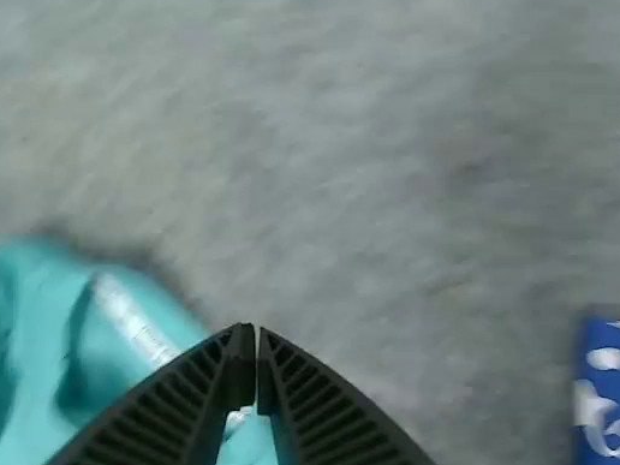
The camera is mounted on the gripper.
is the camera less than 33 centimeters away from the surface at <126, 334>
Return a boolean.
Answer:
True
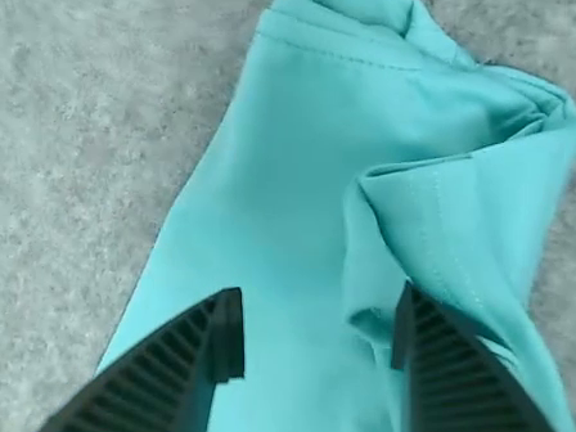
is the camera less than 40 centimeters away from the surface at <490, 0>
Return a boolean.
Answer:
True
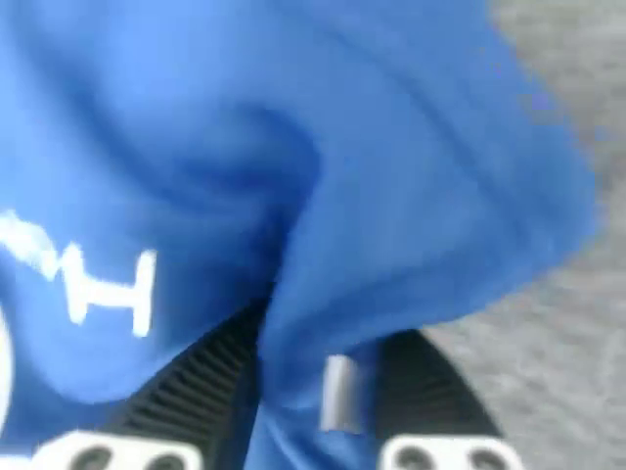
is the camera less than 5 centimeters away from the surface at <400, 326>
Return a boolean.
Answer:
False
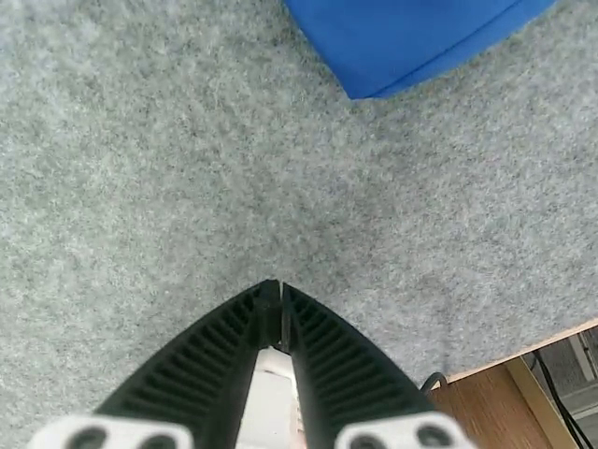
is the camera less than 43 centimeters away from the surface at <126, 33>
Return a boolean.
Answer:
True
